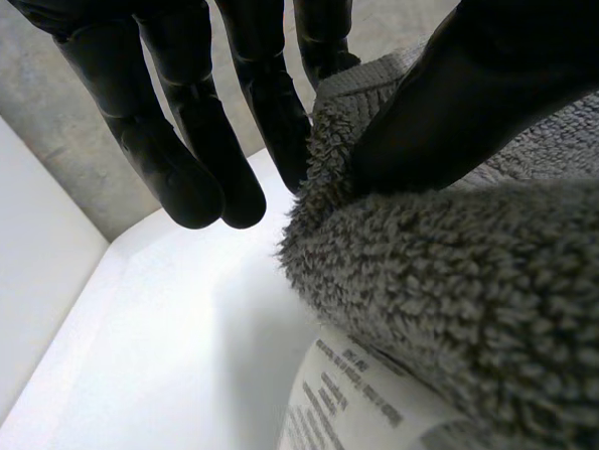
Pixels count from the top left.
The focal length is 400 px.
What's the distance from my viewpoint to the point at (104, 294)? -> Approx. 15.6 in
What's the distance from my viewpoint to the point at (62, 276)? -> Approx. 17.0 in
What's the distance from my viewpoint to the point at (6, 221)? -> Approx. 15.8 in
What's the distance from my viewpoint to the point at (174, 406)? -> Approx. 8.3 in
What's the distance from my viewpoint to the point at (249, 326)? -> Approx. 9.3 in
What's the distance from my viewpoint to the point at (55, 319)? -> Approx. 15.0 in
